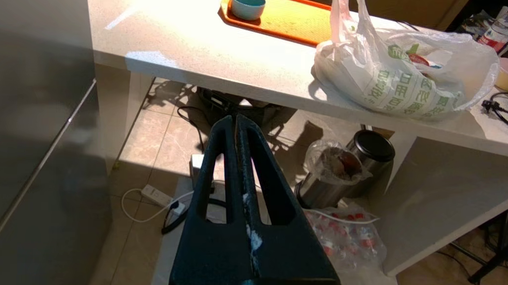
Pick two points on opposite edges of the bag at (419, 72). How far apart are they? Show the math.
Physical size ≈ 38.3 cm
Endpoints: (330, 23), (475, 103)
Size in pixels = √((475 - 330)² + (103 - 23)²) = 166 px
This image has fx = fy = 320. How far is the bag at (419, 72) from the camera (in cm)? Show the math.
Distance = focal length · physical size / size in pixels = 320 · 38.3 / 166 = 73.8 cm
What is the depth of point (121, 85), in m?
1.39
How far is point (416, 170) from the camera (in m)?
1.37
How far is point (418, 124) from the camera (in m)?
0.81
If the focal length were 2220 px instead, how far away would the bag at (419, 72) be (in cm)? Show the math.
Distance = focal length · physical size / size in pixels = 2220 · 38.3 / 166 = 512.2 cm
